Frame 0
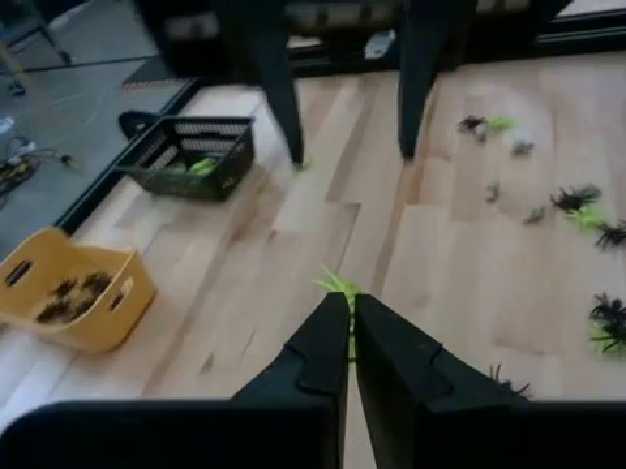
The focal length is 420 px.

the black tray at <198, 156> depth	57.8 centimeters.
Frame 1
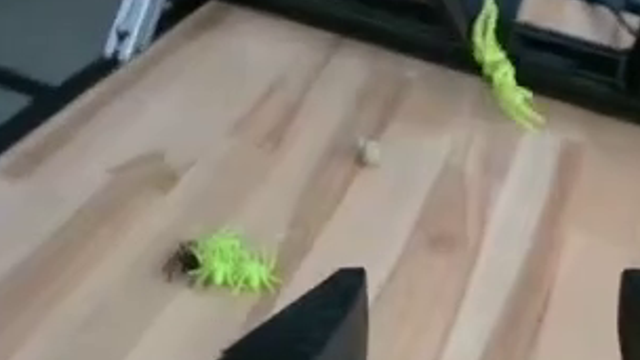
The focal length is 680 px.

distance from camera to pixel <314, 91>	49.2 centimeters.
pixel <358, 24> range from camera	54.3 centimeters.
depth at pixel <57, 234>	37.9 centimeters.
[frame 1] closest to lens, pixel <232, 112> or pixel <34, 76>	Pixel <232, 112>.
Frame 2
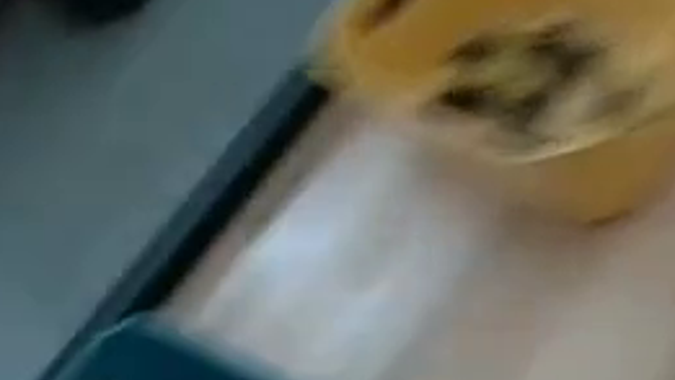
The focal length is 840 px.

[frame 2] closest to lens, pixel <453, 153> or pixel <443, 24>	Pixel <453, 153>.
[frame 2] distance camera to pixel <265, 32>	211.7 centimeters.
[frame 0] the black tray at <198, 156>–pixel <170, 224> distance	12.7 centimeters.
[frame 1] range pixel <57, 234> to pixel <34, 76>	170.2 centimeters.
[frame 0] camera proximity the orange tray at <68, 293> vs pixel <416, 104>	Pixel <416, 104>.
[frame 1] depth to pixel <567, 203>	41.3 centimeters.
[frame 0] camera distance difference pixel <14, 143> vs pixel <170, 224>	237.6 centimeters.
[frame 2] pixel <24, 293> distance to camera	197.0 centimeters.
